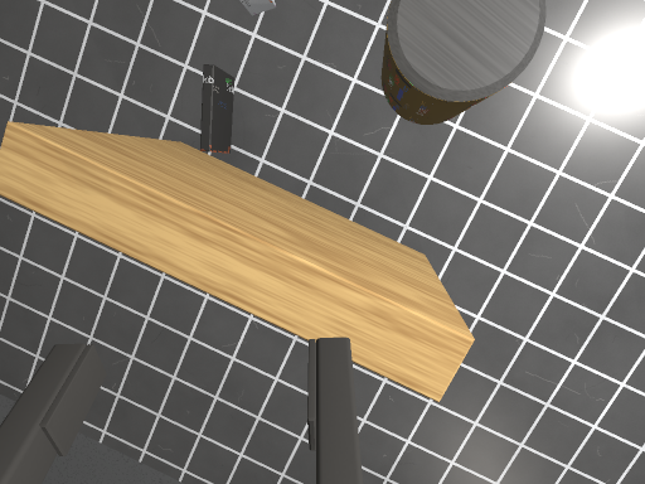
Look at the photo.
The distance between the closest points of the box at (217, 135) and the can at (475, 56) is 10.6 centimetres.
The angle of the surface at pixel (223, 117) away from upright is 0°.
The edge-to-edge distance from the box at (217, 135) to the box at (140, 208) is 0.5 centimetres.
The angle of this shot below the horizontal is 78°.
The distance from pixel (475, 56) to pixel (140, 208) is 15.2 centimetres.
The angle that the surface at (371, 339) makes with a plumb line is 90°.
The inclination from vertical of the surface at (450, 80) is 90°.
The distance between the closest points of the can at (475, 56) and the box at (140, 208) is 8.1 centimetres.
